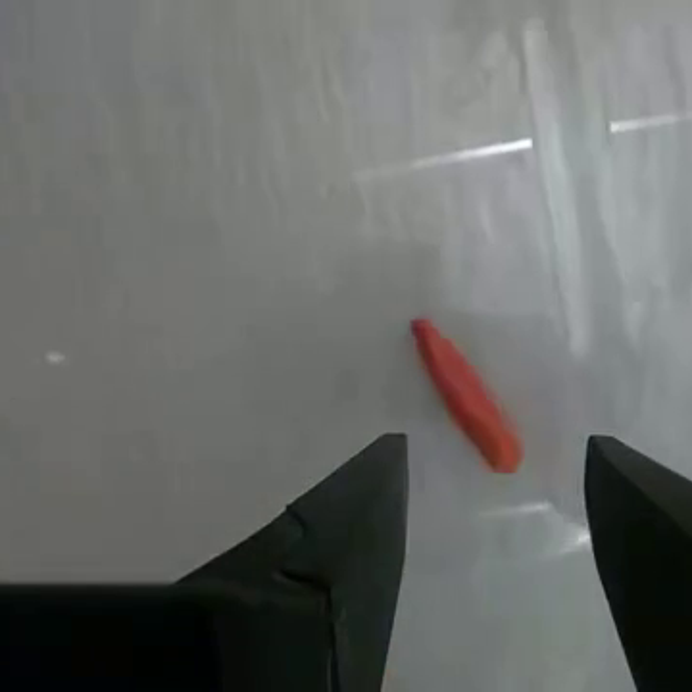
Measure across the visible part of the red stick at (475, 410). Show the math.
Real span ≈ 5.8 cm
Opposite edges: (413, 319), (516, 469)
Span in the image = √((516 − 413)² + (469 − 319)²) = 182 px
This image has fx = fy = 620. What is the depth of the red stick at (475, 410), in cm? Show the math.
Depth = focal length × real span / span in the image = 620 × 5.8 / 182 = 19.8 cm
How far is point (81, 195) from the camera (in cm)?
19.0
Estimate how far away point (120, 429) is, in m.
0.20
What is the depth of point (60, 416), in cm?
19.7
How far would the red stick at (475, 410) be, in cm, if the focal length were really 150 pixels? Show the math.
Depth = focal length × real span / span in the image = 150 × 5.8 / 182 = 4.8 cm
